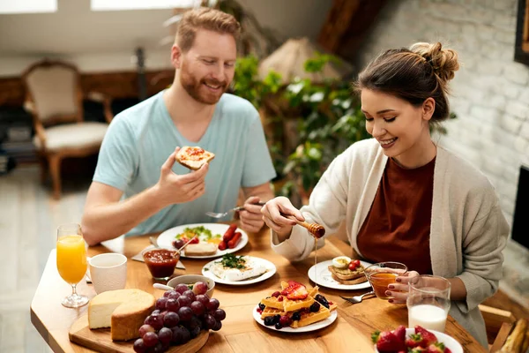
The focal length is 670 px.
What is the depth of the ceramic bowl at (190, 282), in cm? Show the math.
Edges: (168, 280), (213, 292)
Actual span ≈ 13.3 cm
Span in the image = √((213 - 168)² + (292 - 280)²) = 47 px
Distance from the camera = focal length × actual span / span in the image = 670 × 13.3 / 47 = 189.6 cm
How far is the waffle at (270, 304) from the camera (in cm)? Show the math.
Edges: (260, 301), (283, 306)
Actual span ≈ 6.5 cm
Span in the image = √((283 - 260)² + (306 - 301)²) = 24 px
Distance from the camera = focal length × actual span / span in the image = 670 × 6.5 / 24 = 181.5 cm
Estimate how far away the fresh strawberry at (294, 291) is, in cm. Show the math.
Edges: (280, 292), (308, 292)
Actual span ≈ 7.5 cm
Span in the image = 308 - 280 = 28 px
Distance from the camera = focal length × actual span / span in the image = 670 × 7.5 / 28 = 179.5 cm
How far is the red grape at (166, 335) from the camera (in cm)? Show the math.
Edges: (166, 327), (166, 344)
Actual span ≈ 4.2 cm
Span in the image = 344 - 327 = 17 px
Distance from the camera = focal length × actual span / span in the image = 670 × 4.2 / 17 = 165.5 cm
